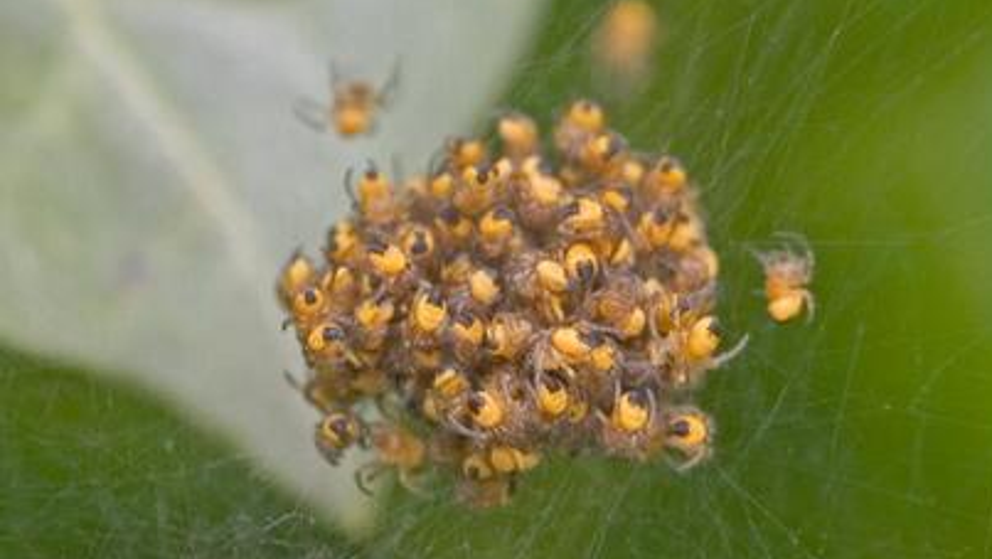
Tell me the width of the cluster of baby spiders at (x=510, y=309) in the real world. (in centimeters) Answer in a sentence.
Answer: The width across the cluster of baby spiders at (x=510, y=309) works out to 1.3 centimeters.
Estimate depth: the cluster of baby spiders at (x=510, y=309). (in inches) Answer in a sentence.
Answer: The cluster of baby spiders at (x=510, y=309) sits 3.5 inches from the camera.
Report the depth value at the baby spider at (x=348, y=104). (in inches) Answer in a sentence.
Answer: The camera is separated from the baby spider at (x=348, y=104) by 3.9 inches.
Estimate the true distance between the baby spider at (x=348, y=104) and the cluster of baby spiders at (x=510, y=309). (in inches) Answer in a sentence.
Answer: The segment joining the baby spider at (x=348, y=104) and the cluster of baby spiders at (x=510, y=309) has a length of 0.6 inches.
